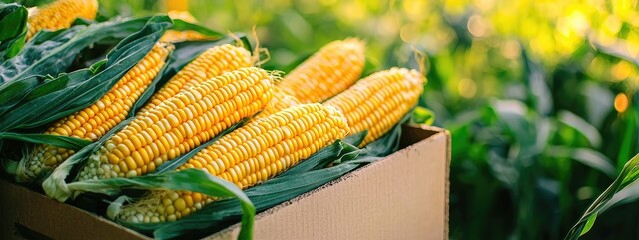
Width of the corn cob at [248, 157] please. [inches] The corn cob at [248, 157]: about 1.7 inches.
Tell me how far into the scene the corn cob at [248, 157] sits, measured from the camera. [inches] Somewhere near 32.9 inches.
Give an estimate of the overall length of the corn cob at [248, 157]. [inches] I'd guess 7.3 inches.
